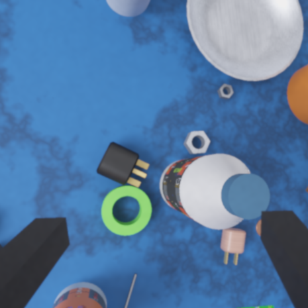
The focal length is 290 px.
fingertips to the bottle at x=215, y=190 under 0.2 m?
Yes
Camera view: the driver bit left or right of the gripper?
Left
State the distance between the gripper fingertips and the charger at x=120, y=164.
0.184 m
